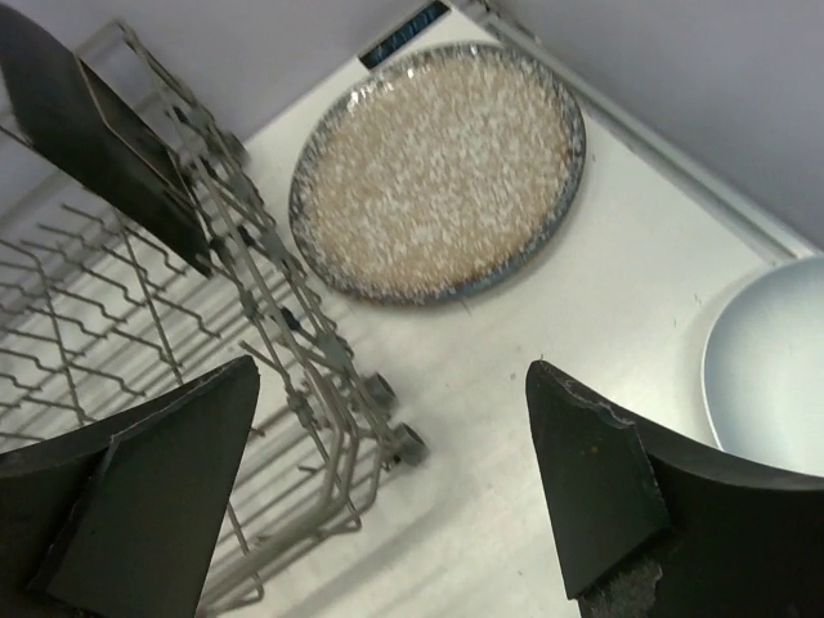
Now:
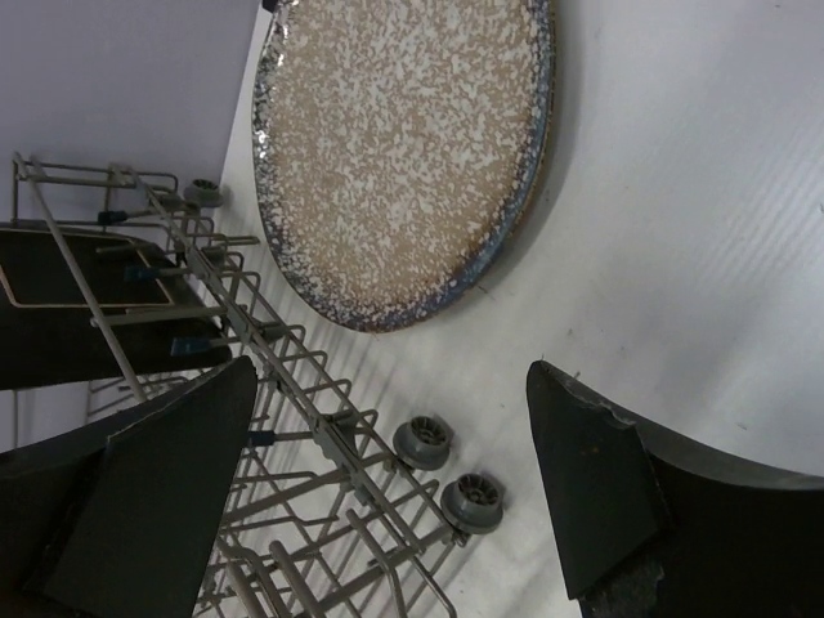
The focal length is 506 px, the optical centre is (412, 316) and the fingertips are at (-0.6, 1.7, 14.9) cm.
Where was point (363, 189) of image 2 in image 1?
[397, 208]
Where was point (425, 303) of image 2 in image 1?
[424, 296]
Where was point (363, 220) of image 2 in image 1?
[387, 227]
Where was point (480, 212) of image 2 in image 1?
[488, 256]
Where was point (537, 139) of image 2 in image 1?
[549, 230]
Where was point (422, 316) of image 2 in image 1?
[420, 303]
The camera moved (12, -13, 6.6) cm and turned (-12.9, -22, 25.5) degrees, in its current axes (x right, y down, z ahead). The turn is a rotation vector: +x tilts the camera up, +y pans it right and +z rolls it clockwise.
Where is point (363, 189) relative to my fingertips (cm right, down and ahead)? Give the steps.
Match in image 1: (397, 208)
Lens distortion: small
With the camera's turn undone = (397, 208) rotated by (12.9, 22, -25.5) degrees = (519, 49)
Parallax in x = 519 − 363 = 156 px
Pixels from centre = 519 − 412 = 107 px
Depth = (focal length × move right − pixels from centre × move ahead) ÷ parallax = (506 × 12 − 107 × 6.6) ÷ 156 = (6072 − 706.2) ÷ 156 = 5365.8 ÷ 156 = 34.4 cm
Right of the camera = (x − centre x) × depth ÷ focal length = (363 − 412) × 34.4 ÷ 506 = -3.3 cm
Down from the camera = (y − centre y) × depth ÷ focal length = (189 − 316) × 34.4 ÷ 506 = -8.6 cm
Offset = (right, down, depth) − fingertips = (-3.3, -8.6, 34.4) − (-0.6, 1.7, 14.9) = (-2.7, -10.3, 19.5) cm
Between the fingers? no
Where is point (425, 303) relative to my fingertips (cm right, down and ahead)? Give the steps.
Match in image 1: (424, 296)
Lens distortion: small
With the camera's turn undone = (424, 296) rotated by (12.9, 22, -25.5) degrees = (590, 124)
Parallax in y = 124 − 303 = -179 px
Pixels from centre = 124 − 316 = -192 px
Depth = (focal length × move down − pixels from centre × move ahead) ÷ parallax = (506 × (-13) − (-192) × 6.6) ÷ (-179) = (-6578 − (-1267.2)) ÷ (-179) = -5310.8 ÷ (-179) = 29.7 cm
Right of the camera = (x − centre x) × depth ÷ focal length = (425 − 412) × 29.7 ÷ 506 = 0.8 cm
Down from the camera = (y − centre y) × depth ÷ focal length = (303 − 316) × 29.7 ÷ 506 = -0.8 cm
Offset = (right, down, depth) − fingertips = (0.8, -0.8, 29.7) − (-0.6, 1.7, 14.9) = (1.4, -2.5, 14.8) cm
Between the fingers? no
